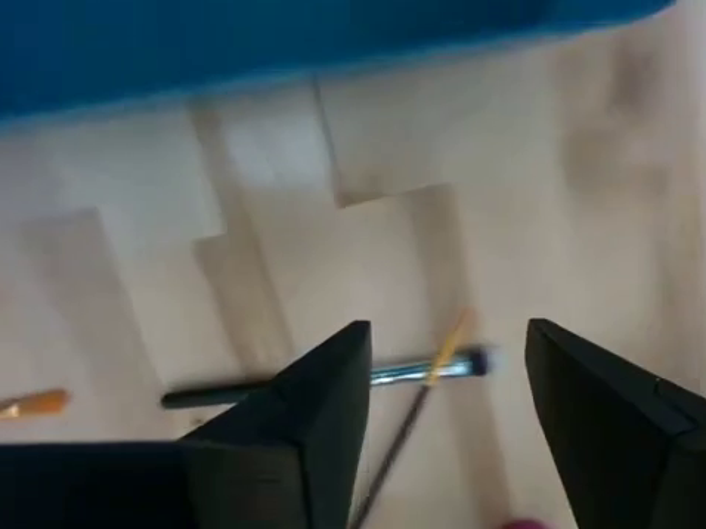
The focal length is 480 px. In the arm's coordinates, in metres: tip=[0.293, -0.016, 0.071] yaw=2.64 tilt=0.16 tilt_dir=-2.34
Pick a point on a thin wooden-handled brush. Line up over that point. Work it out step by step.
Thin wooden-handled brush: pixel (43, 404)
Going straight down, the gripper lands at: (431, 265)
Offset right in the picture ≈ -0.156 m
Offset up in the picture ≈ -0.056 m
Picture right, in the arm's axes = (cos(yaw), sin(yaw)) = (cos(2.64), sin(2.64)) = (-0.877, 0.481)
Picture up, in the arm's axes = (-sin(yaw), cos(yaw)) = (-0.481, -0.877)
Move = offset right * picture right + offset up * picture up = -0.156 * (-0.877, 0.481) + (-0.056) * (-0.481, -0.877) = (0.164, -0.026) m
Target = tip + move = (0.293, -0.016) + (0.164, -0.026) = (0.457, -0.042) m
Distance to move = sqrt(0.164^2 + (-0.026)^2) = 0.166 m
Lined up before the move (within 0.02 m)? 0.166 >= 0.02, so no
